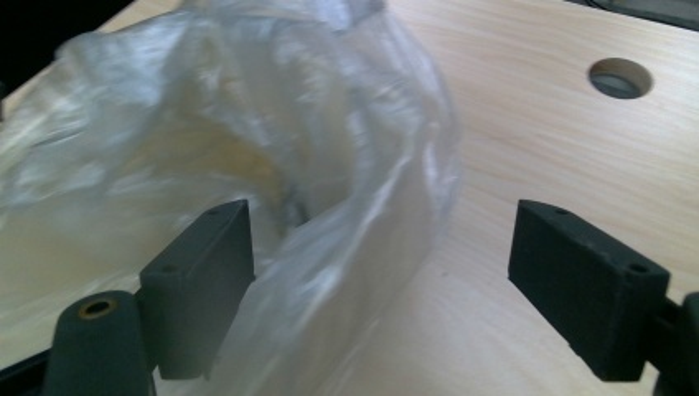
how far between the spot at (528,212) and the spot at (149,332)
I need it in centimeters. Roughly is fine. 9 cm.
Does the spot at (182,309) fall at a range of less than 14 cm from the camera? Yes.
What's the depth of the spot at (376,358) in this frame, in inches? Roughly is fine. 9 in.
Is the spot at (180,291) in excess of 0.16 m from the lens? No.
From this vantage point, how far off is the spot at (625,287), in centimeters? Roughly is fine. 7 cm.
